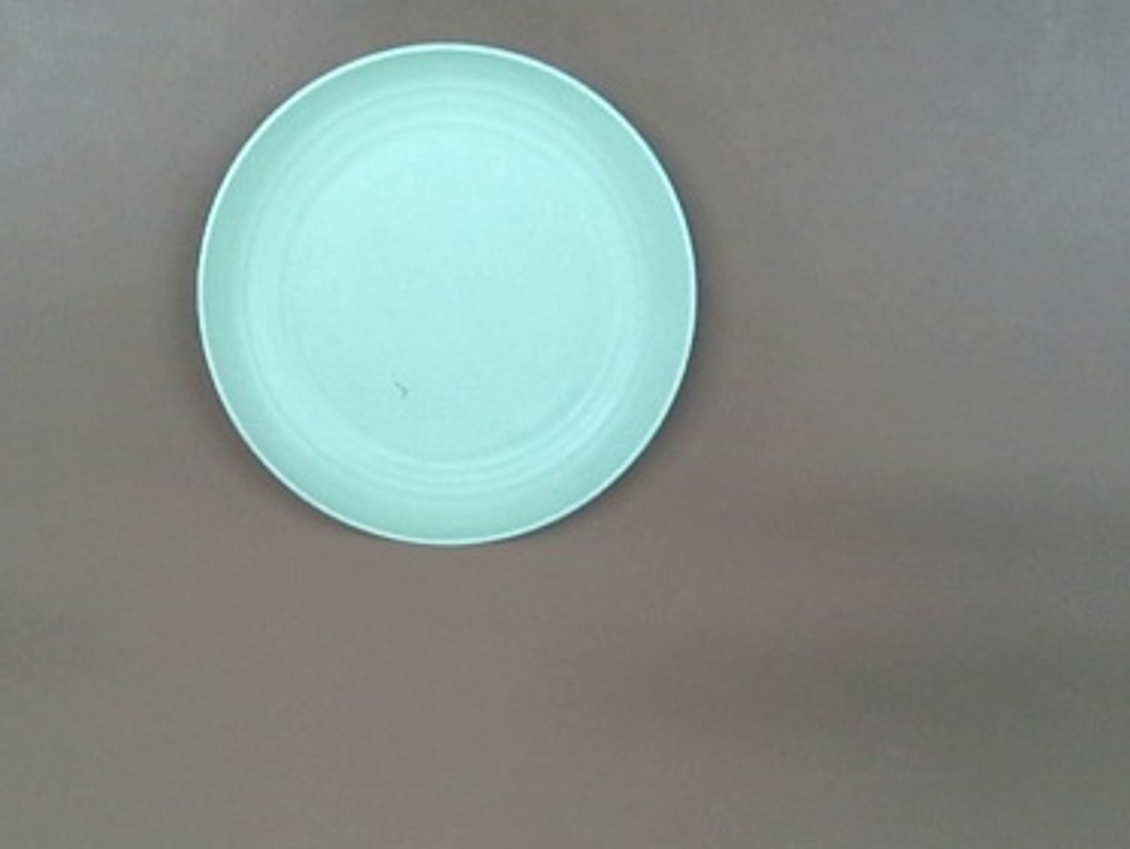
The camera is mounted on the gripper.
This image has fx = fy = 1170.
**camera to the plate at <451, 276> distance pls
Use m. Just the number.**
0.546

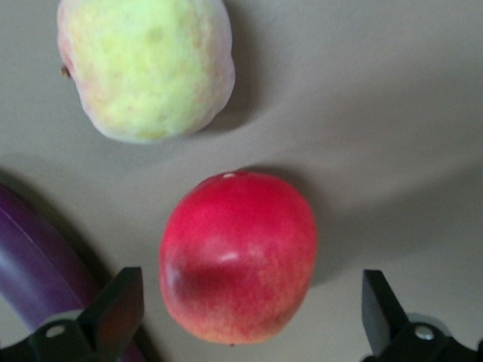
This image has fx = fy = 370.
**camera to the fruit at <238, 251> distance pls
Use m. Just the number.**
0.155

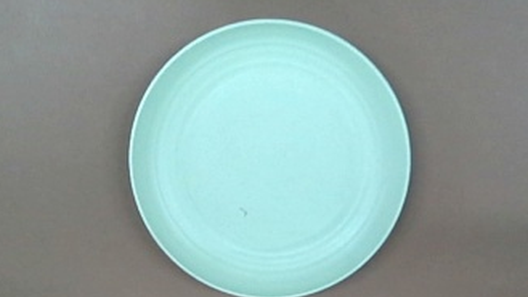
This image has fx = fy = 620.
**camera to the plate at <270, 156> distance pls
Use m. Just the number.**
0.516

